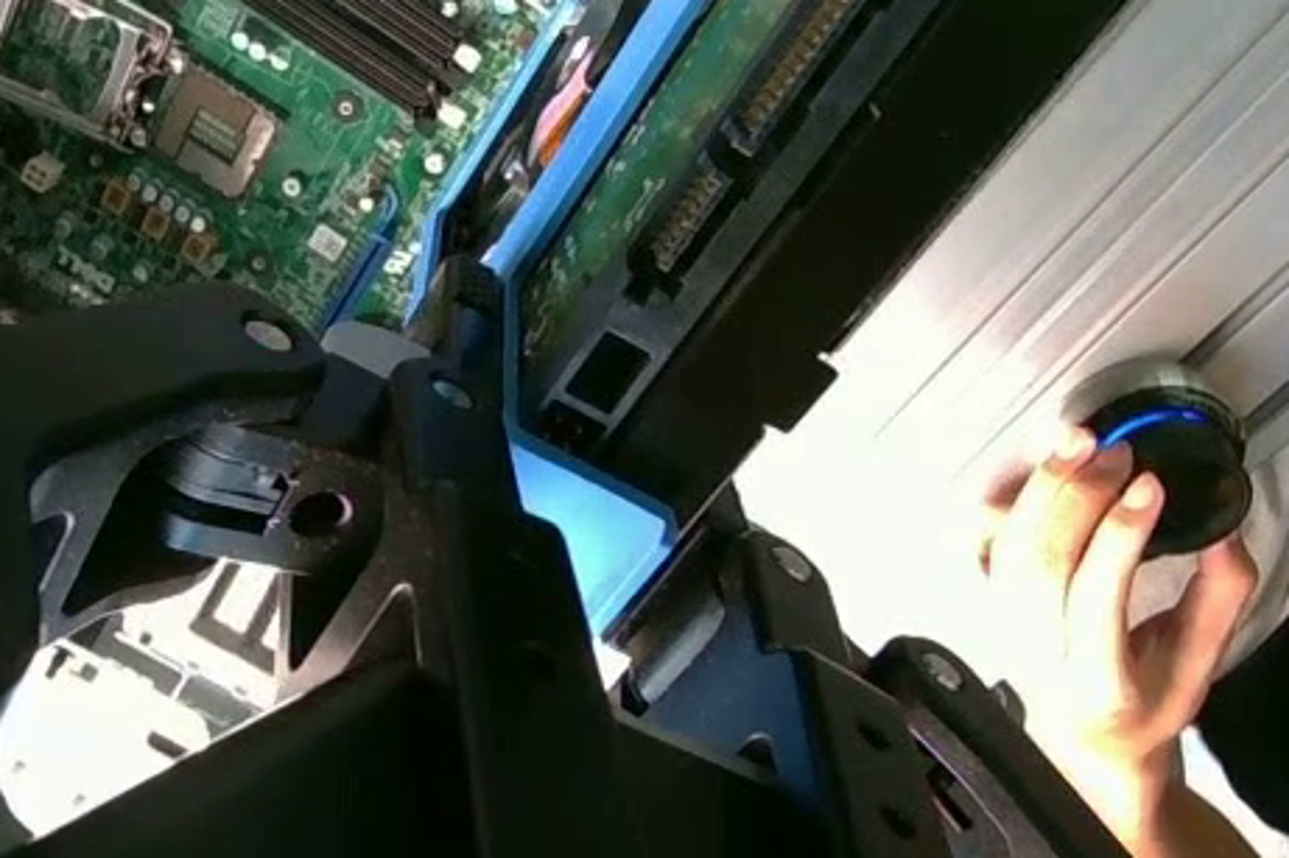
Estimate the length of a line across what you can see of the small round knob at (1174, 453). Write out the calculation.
Real size ≈ 7.6 cm
Edges: (1122, 363), (1223, 537)
Apparent size = √((1223 − 1122)² + (537 − 363)²) = 201 px
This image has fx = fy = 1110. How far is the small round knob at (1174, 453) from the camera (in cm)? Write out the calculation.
Depth = focal length × real size / apparent size = 1110 × 7.6 / 201 = 42.0 cm
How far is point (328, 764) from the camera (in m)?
0.075
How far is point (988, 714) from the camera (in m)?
0.116
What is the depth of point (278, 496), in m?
0.116
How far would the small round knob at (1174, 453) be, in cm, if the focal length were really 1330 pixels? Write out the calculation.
Depth = focal length × real size / apparent size = 1330 × 7.6 / 201 = 50.3 cm
